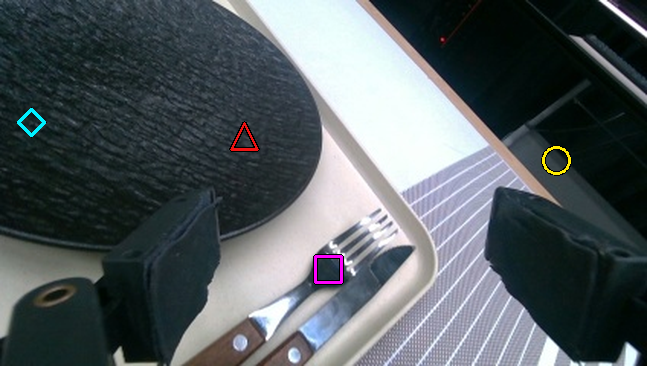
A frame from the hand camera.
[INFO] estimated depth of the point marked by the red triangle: 0.20 metres
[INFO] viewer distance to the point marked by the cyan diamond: 0.14 metres
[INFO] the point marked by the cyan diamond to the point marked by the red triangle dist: 0.10 metres
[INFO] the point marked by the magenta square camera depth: 0.18 metres
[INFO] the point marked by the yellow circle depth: 1.46 metres
